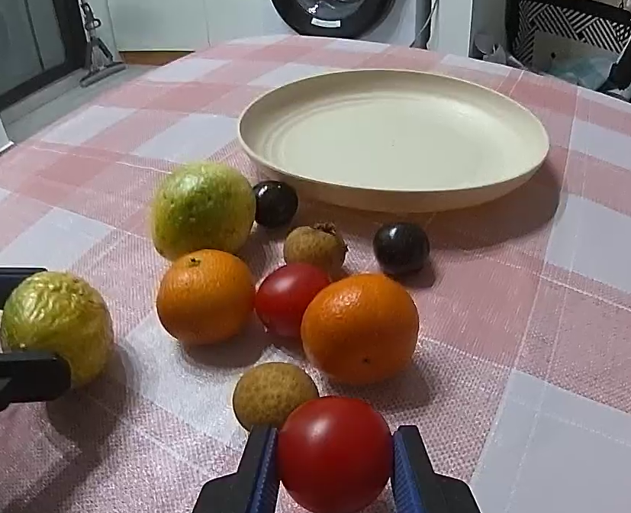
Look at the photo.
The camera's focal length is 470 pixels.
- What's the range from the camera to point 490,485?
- 12.6 cm or so.
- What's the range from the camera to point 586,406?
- 14.4 cm or so.
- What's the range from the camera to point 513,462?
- 13.1 cm or so.
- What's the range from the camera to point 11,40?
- 172.9 cm or so.
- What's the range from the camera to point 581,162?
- 28.3 cm or so.
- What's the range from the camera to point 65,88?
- 205.2 cm or so.
